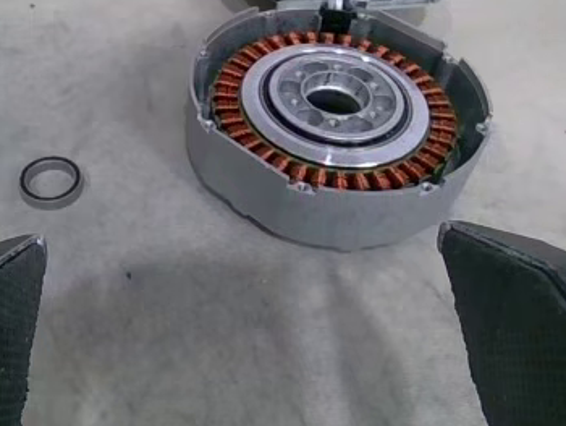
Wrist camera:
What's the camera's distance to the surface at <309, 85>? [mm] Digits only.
205
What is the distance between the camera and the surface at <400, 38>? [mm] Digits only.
232
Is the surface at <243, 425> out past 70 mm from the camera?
yes
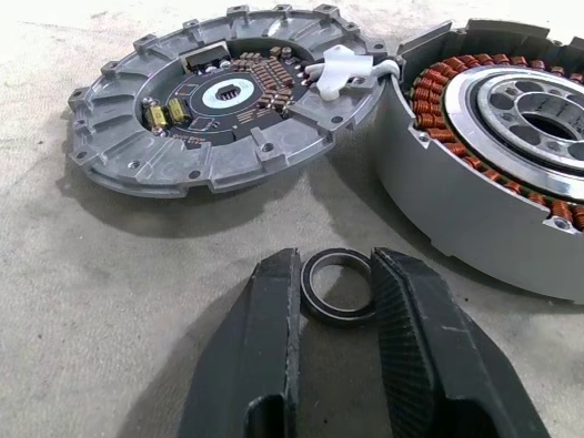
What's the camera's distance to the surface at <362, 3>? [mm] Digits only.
210
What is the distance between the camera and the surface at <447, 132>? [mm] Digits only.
111
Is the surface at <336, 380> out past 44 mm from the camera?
yes
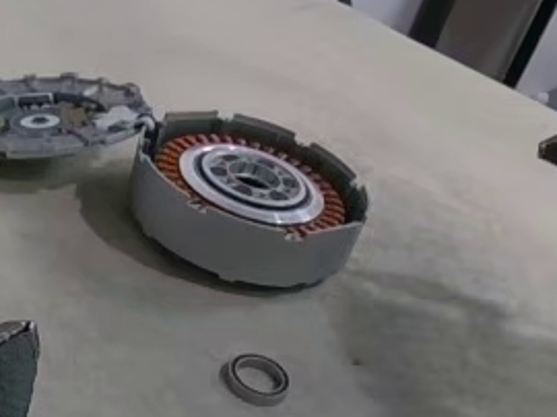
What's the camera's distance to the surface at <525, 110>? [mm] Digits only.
593
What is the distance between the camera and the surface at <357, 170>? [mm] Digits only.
408
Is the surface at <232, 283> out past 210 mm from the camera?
yes
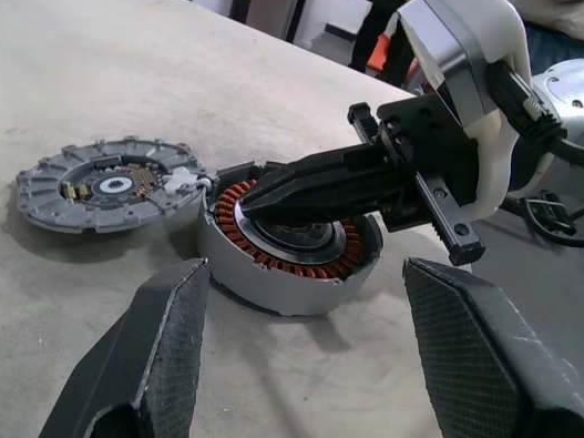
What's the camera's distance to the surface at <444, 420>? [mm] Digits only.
82
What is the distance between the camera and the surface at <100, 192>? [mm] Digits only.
207
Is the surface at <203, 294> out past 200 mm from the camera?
no
